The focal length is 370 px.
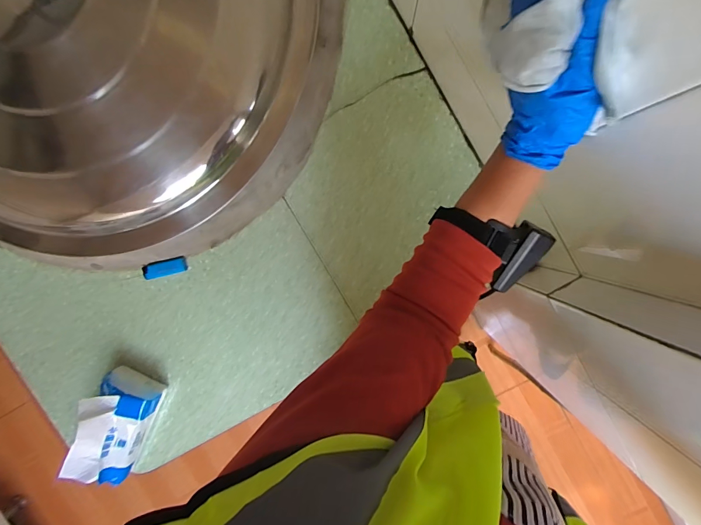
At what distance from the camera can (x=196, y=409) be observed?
0.680 meters

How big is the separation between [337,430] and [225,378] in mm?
516

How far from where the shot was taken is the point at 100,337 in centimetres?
68.5

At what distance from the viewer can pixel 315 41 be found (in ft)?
1.830

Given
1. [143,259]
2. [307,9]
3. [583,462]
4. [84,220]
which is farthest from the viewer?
[583,462]

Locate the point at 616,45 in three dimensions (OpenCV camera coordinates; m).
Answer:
(0.159, -0.130, 0.224)

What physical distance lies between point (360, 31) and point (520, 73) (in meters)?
0.422

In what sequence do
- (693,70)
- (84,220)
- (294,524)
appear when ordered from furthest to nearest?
(84,220) → (693,70) → (294,524)

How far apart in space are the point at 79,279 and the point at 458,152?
2.276 feet

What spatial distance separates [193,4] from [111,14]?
0.107m

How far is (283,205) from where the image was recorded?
62.5cm

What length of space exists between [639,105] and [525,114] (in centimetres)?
7.1

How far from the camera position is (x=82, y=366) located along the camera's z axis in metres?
0.696

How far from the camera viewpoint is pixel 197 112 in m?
0.573

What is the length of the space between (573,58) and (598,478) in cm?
149.5

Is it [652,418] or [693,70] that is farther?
[652,418]

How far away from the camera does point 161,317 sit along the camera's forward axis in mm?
667

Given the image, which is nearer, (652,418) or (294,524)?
(294,524)

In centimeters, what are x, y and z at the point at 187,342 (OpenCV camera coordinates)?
(-29.2, 14.3, 66.8)

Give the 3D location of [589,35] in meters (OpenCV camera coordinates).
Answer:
(0.146, -0.139, 0.229)

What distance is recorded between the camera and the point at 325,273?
2.079 ft

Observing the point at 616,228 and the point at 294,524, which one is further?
the point at 616,228

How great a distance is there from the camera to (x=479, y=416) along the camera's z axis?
0.330 m
